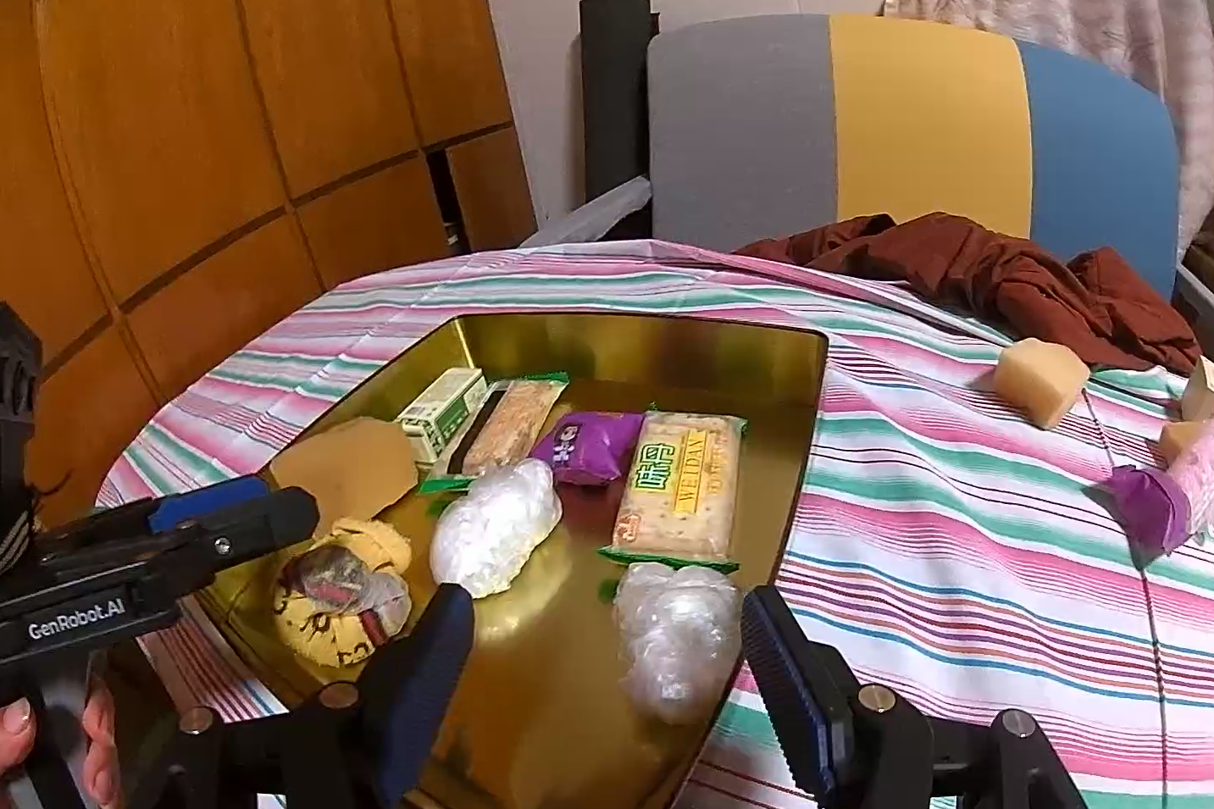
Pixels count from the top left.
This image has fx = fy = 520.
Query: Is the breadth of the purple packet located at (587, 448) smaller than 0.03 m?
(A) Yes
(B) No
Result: B
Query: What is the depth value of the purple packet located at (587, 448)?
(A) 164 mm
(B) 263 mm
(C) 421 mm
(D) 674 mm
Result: B
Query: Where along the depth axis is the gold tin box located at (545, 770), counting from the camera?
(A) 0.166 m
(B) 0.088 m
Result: A
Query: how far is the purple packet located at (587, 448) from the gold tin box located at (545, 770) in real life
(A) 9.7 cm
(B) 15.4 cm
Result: B
